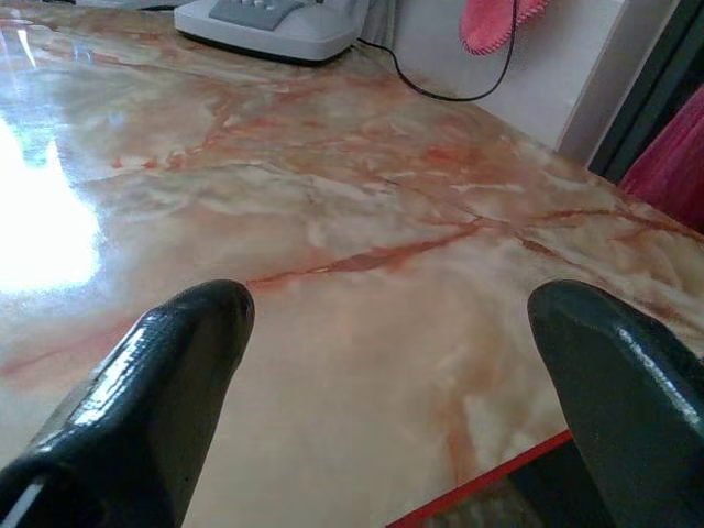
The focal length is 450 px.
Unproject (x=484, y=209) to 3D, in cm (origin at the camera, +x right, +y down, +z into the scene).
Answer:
(11.0, -4.3, 36.4)

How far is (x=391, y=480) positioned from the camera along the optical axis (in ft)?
0.58

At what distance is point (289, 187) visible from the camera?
13.36 inches

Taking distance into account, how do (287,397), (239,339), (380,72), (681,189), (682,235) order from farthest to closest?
(380,72)
(681,189)
(682,235)
(287,397)
(239,339)

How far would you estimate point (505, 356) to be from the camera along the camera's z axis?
238 millimetres

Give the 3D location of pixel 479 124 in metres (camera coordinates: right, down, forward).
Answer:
(0.153, -0.163, 0.527)

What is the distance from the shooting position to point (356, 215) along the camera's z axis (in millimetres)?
324

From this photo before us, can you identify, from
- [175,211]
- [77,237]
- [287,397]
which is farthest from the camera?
[175,211]

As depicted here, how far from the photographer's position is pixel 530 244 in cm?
33.3

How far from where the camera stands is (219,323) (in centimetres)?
8.3

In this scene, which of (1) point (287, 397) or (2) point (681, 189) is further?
(2) point (681, 189)

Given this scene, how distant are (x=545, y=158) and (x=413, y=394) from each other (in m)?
0.37

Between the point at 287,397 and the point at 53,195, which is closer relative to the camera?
the point at 287,397

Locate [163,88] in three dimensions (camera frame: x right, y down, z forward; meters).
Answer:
(-0.197, -0.181, 0.460)

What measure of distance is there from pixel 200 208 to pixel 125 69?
0.29m

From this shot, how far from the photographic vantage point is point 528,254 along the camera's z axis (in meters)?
0.32

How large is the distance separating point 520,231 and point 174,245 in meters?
0.25

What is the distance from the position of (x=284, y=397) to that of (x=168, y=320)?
134mm

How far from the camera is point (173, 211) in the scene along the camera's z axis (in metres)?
0.29

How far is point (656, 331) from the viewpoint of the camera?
72 mm

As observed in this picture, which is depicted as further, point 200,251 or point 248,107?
point 248,107

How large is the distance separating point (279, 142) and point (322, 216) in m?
0.12

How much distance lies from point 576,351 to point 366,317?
0.16 meters
